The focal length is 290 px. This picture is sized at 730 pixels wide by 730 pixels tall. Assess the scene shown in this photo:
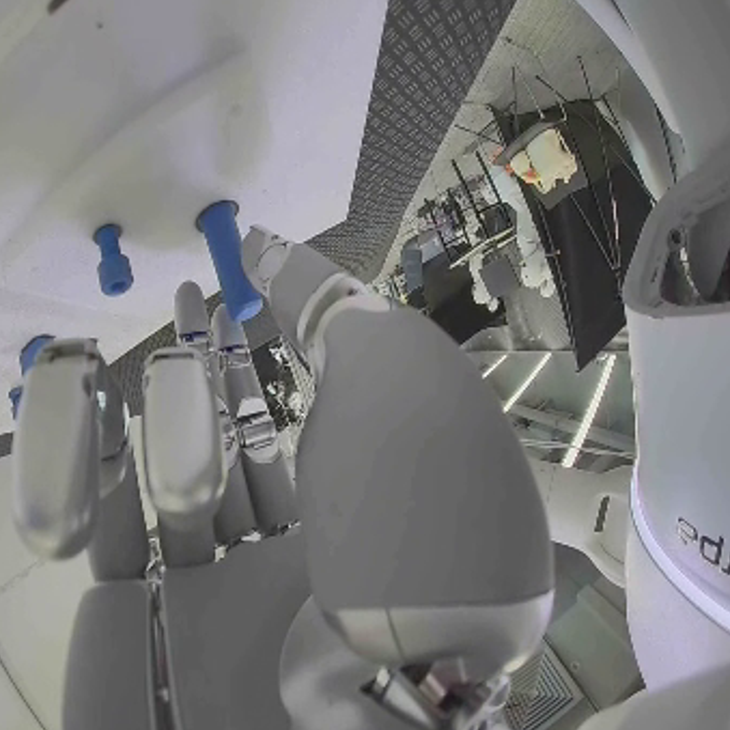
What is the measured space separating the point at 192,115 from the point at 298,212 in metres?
0.109

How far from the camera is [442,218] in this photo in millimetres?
2253

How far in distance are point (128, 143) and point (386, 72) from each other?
10.6 cm

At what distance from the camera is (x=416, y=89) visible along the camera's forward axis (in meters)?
0.124

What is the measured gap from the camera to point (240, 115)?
0.266 ft

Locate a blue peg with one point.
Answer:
(229,261)

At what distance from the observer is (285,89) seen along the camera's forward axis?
0.274 ft

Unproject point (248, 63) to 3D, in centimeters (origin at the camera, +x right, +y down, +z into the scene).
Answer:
(-3.2, -7.5, 6.5)

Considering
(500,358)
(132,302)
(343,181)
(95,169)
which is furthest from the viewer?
(500,358)

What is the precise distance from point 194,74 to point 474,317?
331.1 centimetres

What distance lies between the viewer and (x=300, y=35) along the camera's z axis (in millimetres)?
67

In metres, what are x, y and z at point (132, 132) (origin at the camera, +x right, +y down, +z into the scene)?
(-0.062, -0.053, 0.053)

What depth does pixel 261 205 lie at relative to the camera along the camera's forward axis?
0.140 m

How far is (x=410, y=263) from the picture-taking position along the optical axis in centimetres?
200.8

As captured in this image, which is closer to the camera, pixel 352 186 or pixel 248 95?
pixel 248 95

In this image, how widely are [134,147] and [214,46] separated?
0.033 meters

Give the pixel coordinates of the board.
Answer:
(63, 104)

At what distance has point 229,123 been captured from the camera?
0.266 feet

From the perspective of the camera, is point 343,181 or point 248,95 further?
point 343,181
